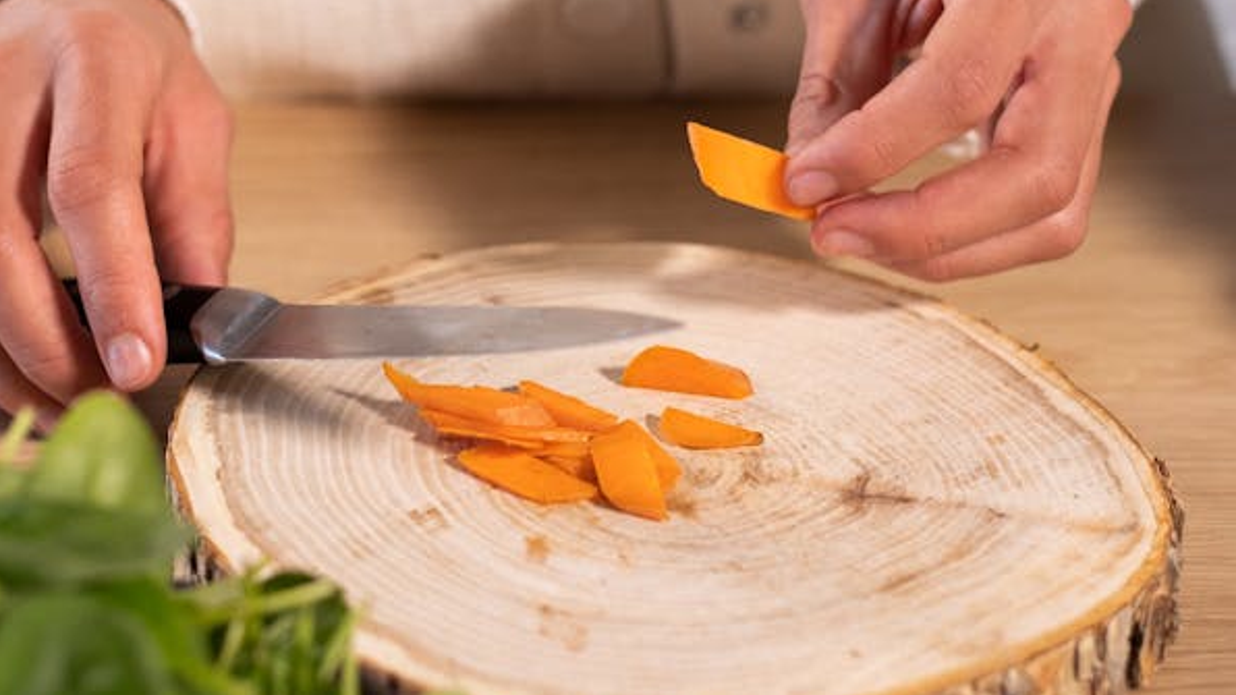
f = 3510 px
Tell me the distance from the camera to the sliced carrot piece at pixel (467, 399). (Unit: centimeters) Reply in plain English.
The sliced carrot piece at pixel (467, 399) sits 91.9 centimetres from the camera.
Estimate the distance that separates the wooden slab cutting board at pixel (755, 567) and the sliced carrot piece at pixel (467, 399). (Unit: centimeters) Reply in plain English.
The real-world distance between the wooden slab cutting board at pixel (755, 567) and the sliced carrot piece at pixel (467, 399) is approximately 9.4 centimetres.
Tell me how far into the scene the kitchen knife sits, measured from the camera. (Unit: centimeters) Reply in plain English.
The kitchen knife appears at a camera distance of 96.1 centimetres.
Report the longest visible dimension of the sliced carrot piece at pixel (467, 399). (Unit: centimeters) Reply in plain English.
Physically, the sliced carrot piece at pixel (467, 399) is about 4.6 centimetres in length.
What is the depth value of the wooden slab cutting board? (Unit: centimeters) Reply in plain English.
From where the picture was taken, the wooden slab cutting board is about 87.1 centimetres away.
